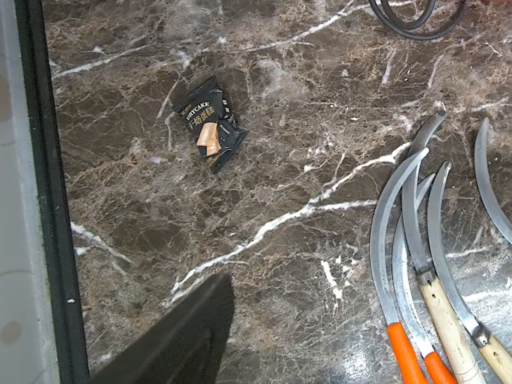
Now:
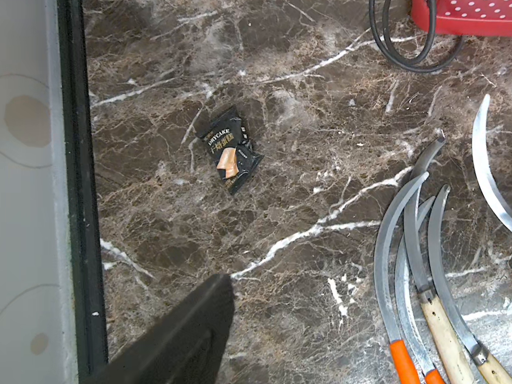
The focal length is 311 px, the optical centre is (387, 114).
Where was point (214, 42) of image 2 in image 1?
[190, 5]
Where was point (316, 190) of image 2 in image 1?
[307, 168]
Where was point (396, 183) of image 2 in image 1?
[394, 160]
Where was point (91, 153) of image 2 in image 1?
[56, 129]
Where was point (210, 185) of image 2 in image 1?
[190, 163]
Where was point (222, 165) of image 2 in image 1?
[202, 142]
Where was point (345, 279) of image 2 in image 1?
[339, 261]
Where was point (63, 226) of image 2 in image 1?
[31, 208]
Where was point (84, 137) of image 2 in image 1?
[48, 111]
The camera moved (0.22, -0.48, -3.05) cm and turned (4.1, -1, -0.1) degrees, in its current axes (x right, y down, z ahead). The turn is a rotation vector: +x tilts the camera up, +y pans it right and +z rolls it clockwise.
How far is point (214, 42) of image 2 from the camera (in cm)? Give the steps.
In image 1: (190, 5)
Lens distortion: small, but non-square pixels can throw off triangulation
Depth: about 38.8 cm
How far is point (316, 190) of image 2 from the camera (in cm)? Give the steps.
In image 1: (307, 168)
Lens distortion: small
With the camera's turn undone = (307, 168) rotated by (-4.1, 1, 0.1) degrees = (311, 191)
Shift in x = 311 - 316 = -5 px, too small to triangulate
Depth: about 35.8 cm
